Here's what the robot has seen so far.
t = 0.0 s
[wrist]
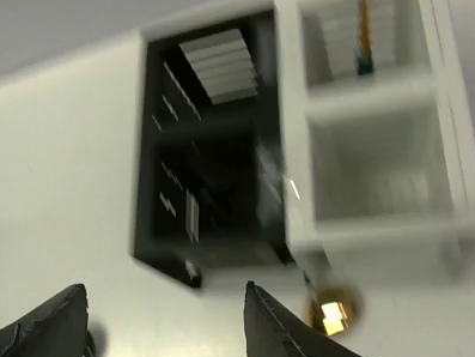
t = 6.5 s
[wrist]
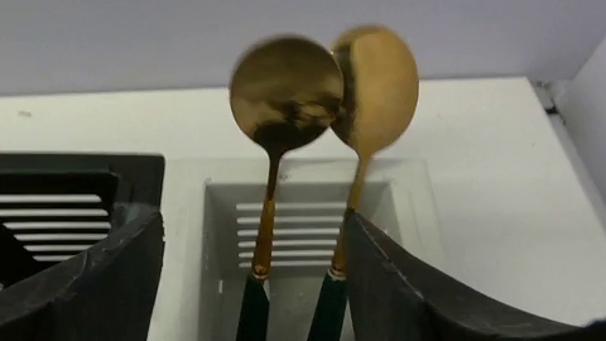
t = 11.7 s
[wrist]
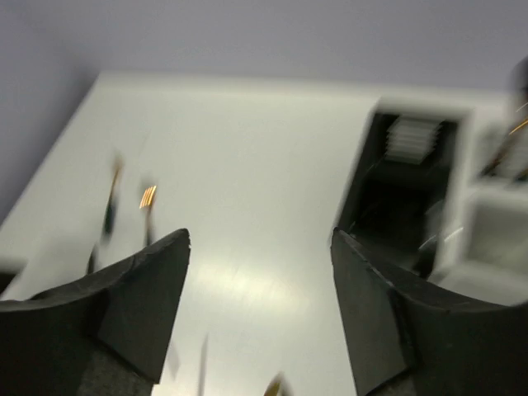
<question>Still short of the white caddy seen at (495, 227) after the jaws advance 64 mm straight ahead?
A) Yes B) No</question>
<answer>A)</answer>
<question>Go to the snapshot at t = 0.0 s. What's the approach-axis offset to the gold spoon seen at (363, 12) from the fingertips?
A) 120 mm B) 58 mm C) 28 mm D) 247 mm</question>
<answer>D)</answer>
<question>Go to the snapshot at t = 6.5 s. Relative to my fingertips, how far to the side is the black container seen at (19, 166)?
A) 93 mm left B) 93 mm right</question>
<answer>A)</answer>
